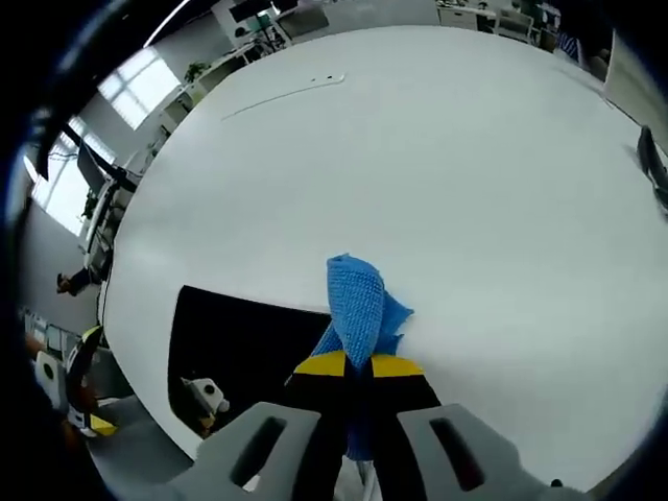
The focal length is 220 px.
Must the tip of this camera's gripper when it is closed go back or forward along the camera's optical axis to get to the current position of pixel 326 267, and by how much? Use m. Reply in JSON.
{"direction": "forward", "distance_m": 0.032}

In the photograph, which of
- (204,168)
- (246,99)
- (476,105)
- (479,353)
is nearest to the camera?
(479,353)

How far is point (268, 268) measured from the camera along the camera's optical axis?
0.570 ft

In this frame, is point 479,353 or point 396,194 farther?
point 396,194

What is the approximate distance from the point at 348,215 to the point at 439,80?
0.861 feet

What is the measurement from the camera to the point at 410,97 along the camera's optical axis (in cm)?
21.6

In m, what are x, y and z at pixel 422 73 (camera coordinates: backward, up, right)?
(-0.239, 0.278, 0.118)

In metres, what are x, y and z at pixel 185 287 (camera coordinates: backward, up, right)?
(-0.194, -0.038, -0.178)

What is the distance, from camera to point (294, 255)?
17.1cm

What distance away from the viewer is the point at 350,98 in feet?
0.80

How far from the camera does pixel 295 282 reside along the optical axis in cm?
16.2

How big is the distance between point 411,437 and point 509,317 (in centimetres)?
11.3

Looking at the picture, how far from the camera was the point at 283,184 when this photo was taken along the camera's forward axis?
0.21 m

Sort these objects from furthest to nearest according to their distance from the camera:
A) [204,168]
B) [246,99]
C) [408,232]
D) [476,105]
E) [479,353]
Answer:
[246,99] > [204,168] > [476,105] > [408,232] > [479,353]

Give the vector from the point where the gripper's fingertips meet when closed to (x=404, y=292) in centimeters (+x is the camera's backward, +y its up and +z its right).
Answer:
(-1.1, 3.0, 2.7)

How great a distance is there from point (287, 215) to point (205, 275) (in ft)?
0.36

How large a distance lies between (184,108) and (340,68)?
15.161 ft

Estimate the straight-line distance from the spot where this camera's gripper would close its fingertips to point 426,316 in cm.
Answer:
4.3

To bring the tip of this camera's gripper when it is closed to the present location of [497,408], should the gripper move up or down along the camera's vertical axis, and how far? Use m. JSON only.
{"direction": "down", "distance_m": 0.046}

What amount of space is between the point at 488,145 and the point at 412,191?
0.341ft

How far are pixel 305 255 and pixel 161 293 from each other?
22.2cm

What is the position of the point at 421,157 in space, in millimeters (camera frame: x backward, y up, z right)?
(-176, 87, 68)

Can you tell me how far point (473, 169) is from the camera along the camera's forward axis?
15.8cm

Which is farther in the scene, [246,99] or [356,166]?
[246,99]

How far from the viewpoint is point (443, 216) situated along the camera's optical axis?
0.494 feet

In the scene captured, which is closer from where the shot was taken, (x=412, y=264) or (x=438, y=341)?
(x=438, y=341)

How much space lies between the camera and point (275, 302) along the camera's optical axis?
160 mm
